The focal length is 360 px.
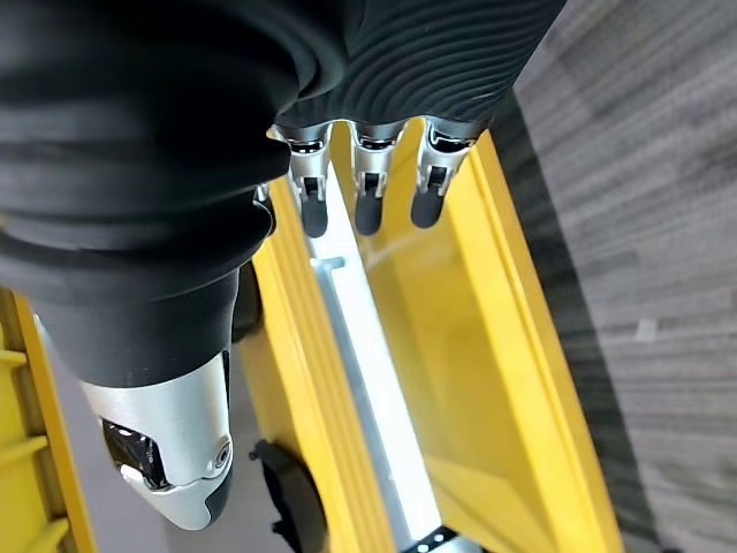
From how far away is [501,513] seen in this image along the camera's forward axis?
70.3cm

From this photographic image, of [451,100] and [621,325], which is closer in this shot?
[451,100]

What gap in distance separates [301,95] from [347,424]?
350 mm

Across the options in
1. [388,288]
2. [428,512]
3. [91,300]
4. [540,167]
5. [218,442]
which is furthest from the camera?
[428,512]

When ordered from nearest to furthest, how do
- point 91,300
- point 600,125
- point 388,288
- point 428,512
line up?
point 91,300
point 600,125
point 388,288
point 428,512

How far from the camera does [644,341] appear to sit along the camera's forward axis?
59.3 cm

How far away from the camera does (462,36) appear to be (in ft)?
0.247

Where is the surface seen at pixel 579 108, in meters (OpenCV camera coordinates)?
(0.362, -0.295, 0.578)

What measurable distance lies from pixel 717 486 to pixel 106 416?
815mm

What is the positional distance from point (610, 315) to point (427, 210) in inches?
24.16

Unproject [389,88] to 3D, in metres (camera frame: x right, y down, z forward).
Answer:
(0.009, -0.050, 0.089)

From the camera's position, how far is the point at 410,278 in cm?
76.3

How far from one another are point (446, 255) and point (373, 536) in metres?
0.448

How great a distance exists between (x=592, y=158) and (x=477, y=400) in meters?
0.454

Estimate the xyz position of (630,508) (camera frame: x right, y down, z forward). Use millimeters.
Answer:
(518, 398, 674)

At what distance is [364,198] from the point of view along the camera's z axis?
0.180m

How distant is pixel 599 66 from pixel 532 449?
60.1 cm

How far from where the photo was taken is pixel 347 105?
0.308 ft

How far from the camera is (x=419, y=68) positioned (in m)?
0.083

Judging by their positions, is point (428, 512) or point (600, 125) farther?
point (428, 512)

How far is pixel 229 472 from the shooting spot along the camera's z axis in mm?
95

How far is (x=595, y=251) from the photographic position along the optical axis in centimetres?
62.2

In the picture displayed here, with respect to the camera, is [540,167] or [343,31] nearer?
[343,31]
